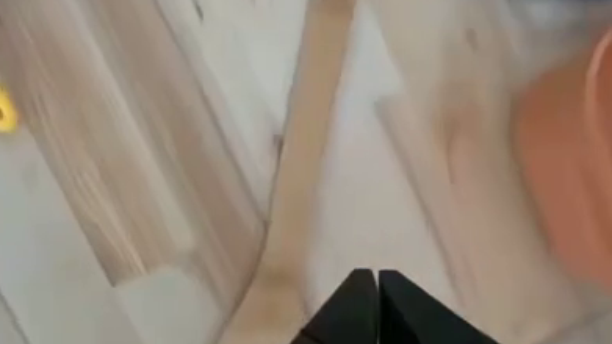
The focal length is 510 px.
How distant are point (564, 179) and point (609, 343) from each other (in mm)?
127

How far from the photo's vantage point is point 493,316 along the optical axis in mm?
275

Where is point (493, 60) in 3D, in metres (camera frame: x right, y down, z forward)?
(0.103, -0.061, 0.278)

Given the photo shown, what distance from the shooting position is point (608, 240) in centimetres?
21.5

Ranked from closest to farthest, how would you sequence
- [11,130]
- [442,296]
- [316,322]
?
[316,322]
[11,130]
[442,296]

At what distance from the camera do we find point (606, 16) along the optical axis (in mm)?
289

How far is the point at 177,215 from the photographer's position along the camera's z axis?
0.249 meters

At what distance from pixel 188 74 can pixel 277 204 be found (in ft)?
0.249

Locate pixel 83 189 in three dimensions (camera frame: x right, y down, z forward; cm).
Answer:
(-10.3, 0.9, 24.3)

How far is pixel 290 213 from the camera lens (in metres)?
0.256

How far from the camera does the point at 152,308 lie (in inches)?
9.69

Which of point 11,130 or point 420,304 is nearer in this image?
point 420,304

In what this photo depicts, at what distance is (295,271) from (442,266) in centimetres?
8.0

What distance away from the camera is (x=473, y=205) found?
0.274 metres

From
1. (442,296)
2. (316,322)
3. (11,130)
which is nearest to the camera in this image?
(316,322)

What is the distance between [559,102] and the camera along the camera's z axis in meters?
0.223

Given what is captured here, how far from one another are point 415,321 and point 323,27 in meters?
0.206

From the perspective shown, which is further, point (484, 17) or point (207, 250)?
point (484, 17)

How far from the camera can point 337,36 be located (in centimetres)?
25.9

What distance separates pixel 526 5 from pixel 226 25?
0.164 metres

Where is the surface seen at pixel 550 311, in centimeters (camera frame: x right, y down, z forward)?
(14.0, 8.0, 28.1)

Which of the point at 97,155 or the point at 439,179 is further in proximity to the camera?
the point at 439,179
